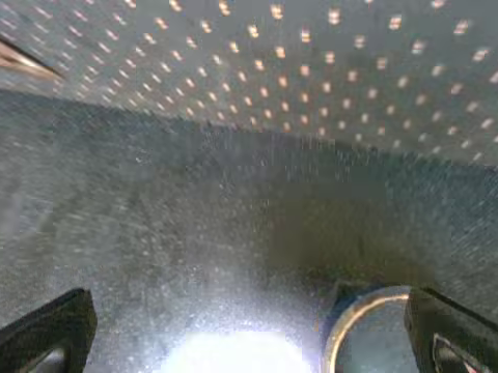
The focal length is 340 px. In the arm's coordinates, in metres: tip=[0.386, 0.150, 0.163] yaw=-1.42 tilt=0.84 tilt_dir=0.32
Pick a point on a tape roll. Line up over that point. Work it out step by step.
Tape roll: at (368, 315)
Spot straight below the gripper: (290, 301)
Gap right in the image ≈ 0.051 m
Gap up in the image ≈ -0.008 m
Image right, in the arm's axes = (cos(yaw), sin(yaw)) = (cos(-1.42), sin(-1.42)) = (0.150, -0.989)
Image up, in the arm's axes = (-sin(yaw), cos(yaw)) = (0.989, 0.150)
Move = gap right × image right + gap up × image up = 0.051 × (0.150, -0.989) + (-0.008) × (0.989, 0.150) = (0.000, -0.052) m
Target = tip + move = (0.386, 0.150) + (0.000, -0.052) = (0.386, 0.098) m
Distance to move = √(0.000² + (-0.052)²) = 0.052 m
Lined up before the move (within 0.02 m)? 0.052 ≥ 0.02, so no
